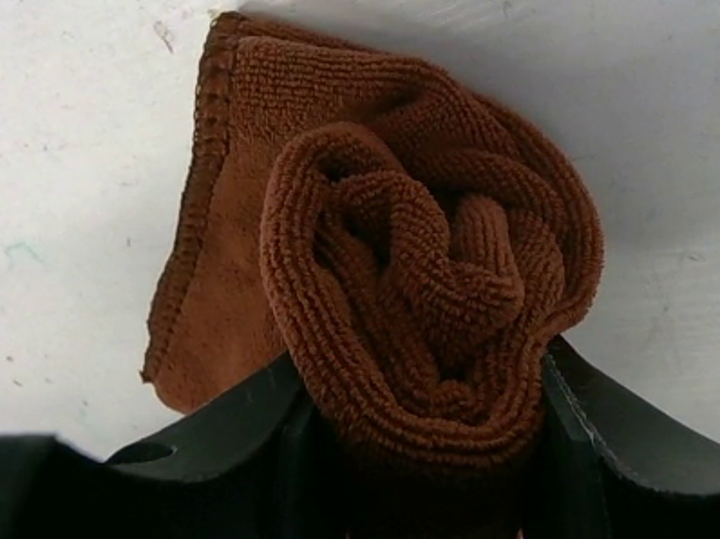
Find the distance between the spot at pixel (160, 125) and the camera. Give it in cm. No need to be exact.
18 cm
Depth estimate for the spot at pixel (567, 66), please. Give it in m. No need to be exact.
0.14 m
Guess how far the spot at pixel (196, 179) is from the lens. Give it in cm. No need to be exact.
16 cm
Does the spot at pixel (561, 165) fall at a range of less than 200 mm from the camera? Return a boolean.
true
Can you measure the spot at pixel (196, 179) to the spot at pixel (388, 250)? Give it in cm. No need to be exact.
6 cm
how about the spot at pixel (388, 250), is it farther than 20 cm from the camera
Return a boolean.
false
